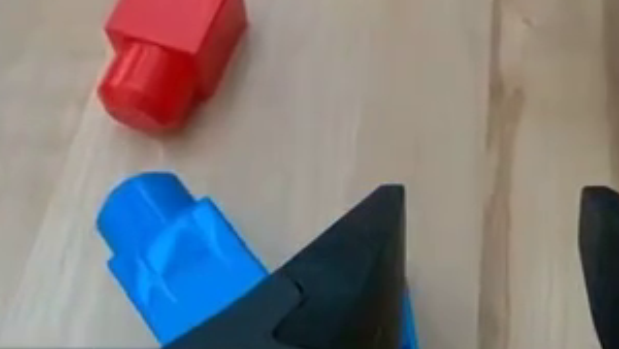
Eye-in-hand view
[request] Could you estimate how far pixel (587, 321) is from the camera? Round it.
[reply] 21 centimetres
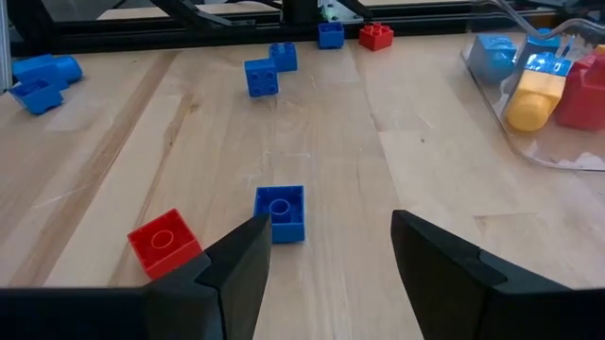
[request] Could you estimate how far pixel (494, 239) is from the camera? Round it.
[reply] 20 centimetres
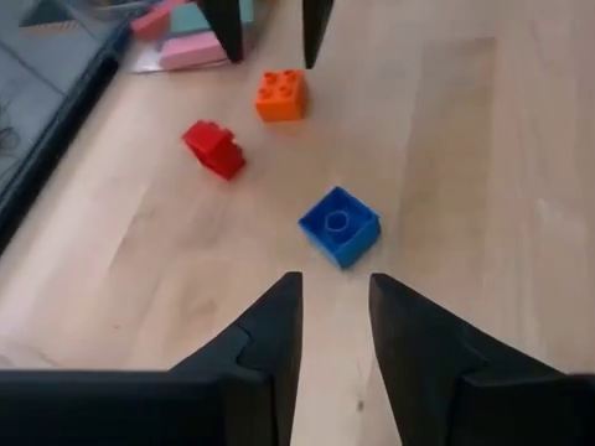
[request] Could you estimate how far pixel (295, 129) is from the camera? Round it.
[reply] 29 centimetres
